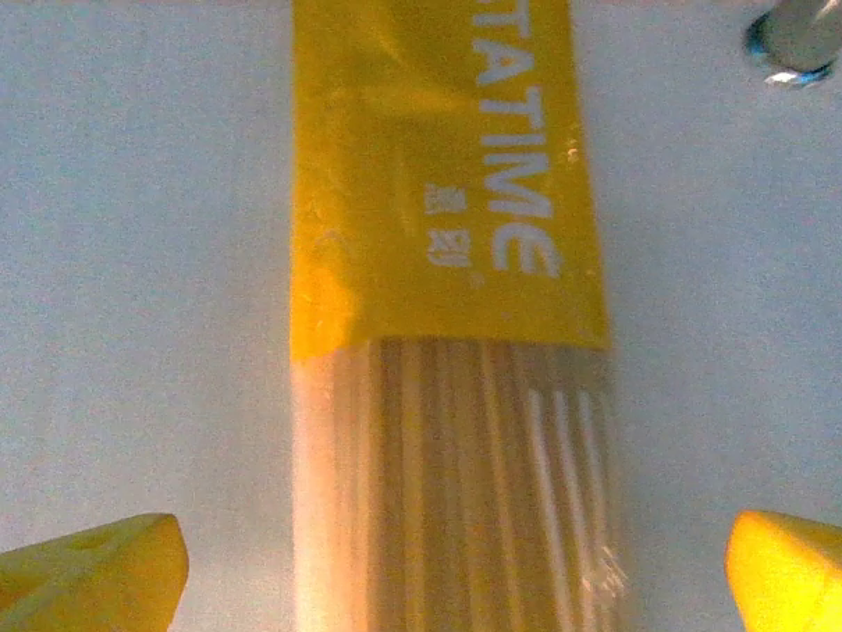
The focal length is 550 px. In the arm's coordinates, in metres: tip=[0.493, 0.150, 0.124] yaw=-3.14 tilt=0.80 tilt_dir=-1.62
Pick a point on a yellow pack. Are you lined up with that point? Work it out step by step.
Yellow pack: at (443, 212)
Spot straight below the gripper: (451, 541)
Error right in the picture ≈ -0.001 m
Error up in the picture ≈ 0.070 m
Picture right, in the arm's axes = (cos(yaw), sin(yaw)) = (cos(-3.14), sin(-3.14)) = (-1.000, -0.002)
Picture up, in the arm's axes = (-sin(yaw), cos(yaw)) = (0.002, -1.000)
Move = error right × picture right + error up × picture up = -0.001 × (-1.000, -0.002) + 0.070 × (0.002, -1.000) = (0.001, -0.070) m
Goal = tip + move = (0.493, 0.150) + (0.001, -0.070) = (0.494, 0.080) m
Length of the move = √(0.001² + (-0.070)²) = 0.070 m
Lined up (within 0.02 m)? 0.070 ≥ 0.02, so no
